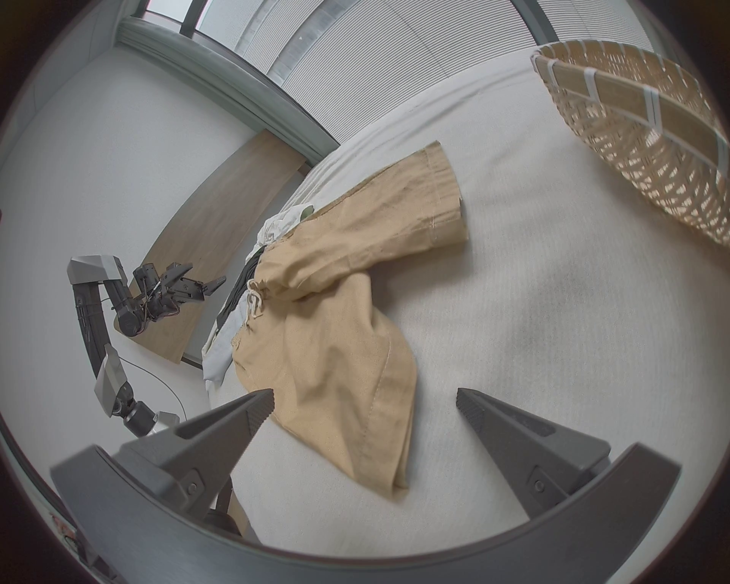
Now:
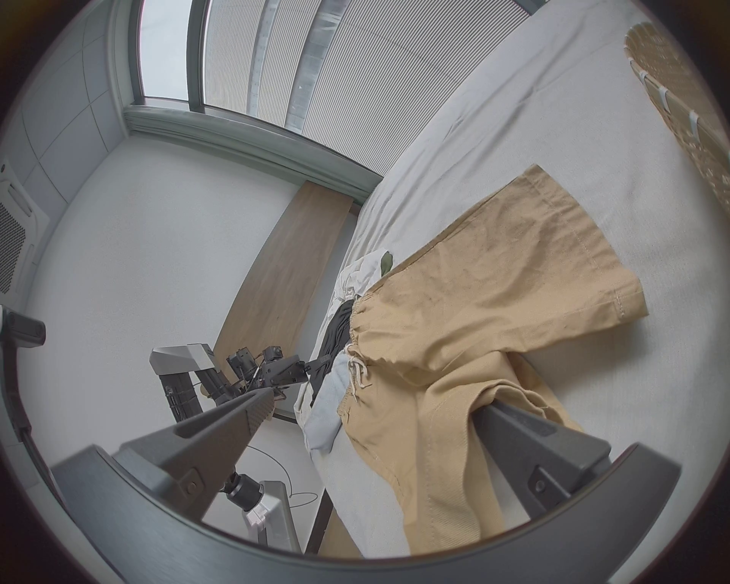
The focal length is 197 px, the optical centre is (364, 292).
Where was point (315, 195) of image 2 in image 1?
[269, 145]
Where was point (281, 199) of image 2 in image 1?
[234, 141]
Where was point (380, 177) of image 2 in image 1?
[337, 145]
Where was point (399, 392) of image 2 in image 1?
[278, 316]
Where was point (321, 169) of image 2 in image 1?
[282, 121]
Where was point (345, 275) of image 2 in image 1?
[269, 222]
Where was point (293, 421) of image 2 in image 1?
[200, 366]
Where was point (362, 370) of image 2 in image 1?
[257, 302]
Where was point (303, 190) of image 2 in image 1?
[259, 138]
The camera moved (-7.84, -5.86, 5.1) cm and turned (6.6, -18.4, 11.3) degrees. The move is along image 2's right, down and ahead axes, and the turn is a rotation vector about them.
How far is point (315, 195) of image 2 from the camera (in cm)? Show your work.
In image 1: (269, 145)
Lens distortion: too large to triangulate
Depth: about 129.7 cm
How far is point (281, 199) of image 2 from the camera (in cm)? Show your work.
In image 1: (234, 141)
Lens distortion: too large to triangulate
Depth: about 127.0 cm
